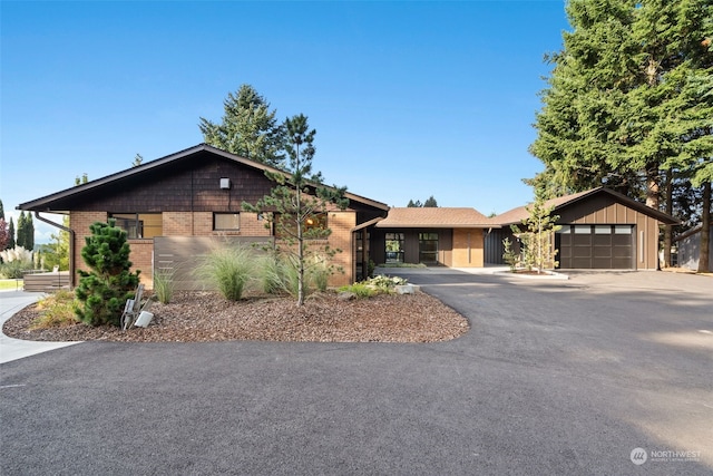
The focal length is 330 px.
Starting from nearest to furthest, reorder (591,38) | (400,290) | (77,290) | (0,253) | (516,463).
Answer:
(516,463), (77,290), (400,290), (0,253), (591,38)

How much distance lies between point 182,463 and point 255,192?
953cm

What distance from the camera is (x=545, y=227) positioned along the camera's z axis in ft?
57.9

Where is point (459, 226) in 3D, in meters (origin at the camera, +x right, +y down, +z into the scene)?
(6.45, -0.70, 20.77)

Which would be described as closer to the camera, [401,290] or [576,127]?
[401,290]

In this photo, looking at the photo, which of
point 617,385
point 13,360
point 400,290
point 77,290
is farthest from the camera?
point 400,290

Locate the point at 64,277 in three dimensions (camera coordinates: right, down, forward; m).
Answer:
(-9.95, 1.33, 11.30)

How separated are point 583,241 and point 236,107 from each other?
32.5 metres

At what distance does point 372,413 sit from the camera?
115 inches

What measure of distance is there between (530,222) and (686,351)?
1363cm

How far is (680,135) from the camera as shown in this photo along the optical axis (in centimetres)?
1678

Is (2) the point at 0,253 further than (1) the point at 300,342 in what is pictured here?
Yes

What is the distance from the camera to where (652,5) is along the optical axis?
1716 cm

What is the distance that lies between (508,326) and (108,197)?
12244 mm

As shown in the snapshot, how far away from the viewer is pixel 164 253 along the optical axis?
10508 millimetres

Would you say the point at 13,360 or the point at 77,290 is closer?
the point at 13,360

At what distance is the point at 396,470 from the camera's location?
7.08ft

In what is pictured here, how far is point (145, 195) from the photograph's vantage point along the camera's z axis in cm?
1088

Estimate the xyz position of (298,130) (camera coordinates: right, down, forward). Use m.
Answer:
(-1.21, -2.21, 6.85)

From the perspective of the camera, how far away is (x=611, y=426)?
2.76 meters

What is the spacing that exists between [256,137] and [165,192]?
930 inches

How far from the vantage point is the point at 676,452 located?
95.6 inches

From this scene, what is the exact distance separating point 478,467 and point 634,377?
118 inches
